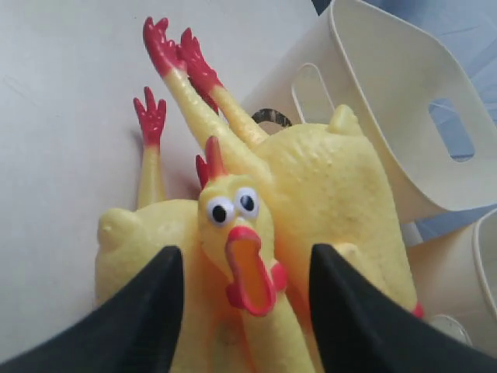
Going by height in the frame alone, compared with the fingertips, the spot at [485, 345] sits lower.
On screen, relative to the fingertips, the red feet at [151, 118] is higher.
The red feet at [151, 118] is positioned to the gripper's left.
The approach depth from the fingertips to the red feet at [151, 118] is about 0.177 m.
